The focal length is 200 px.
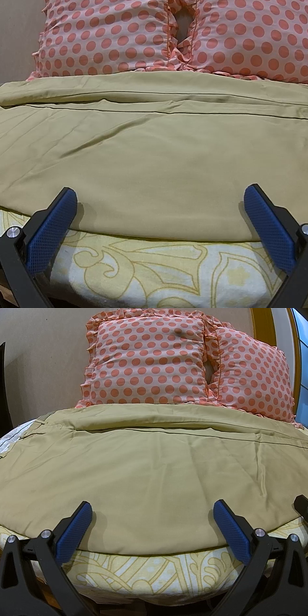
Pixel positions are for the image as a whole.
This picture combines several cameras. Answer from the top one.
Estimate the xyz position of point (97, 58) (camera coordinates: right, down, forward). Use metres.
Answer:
(-0.147, -0.240, 0.454)

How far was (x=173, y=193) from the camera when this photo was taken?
0.125 metres

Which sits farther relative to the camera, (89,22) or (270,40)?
(89,22)

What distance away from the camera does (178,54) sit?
0.457m

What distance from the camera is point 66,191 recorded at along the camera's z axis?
103 mm

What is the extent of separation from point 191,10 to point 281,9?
260 mm

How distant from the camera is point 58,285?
0.075 metres

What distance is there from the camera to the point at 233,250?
87 mm

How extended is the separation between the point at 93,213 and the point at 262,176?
11.7 cm

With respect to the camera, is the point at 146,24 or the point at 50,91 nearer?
the point at 50,91

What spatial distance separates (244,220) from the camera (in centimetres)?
10.1

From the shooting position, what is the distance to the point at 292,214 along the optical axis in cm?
9.8

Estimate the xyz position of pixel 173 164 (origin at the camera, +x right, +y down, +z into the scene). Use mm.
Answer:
(14, 8, 148)

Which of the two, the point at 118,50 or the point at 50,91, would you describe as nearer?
the point at 50,91

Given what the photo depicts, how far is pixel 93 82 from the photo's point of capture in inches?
12.78

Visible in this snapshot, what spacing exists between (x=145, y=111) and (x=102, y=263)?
0.605ft

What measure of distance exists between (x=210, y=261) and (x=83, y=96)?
273 millimetres

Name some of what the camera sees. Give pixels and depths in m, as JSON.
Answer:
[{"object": "yellow patterned sheet", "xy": [161, 271], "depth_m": 0.082}]
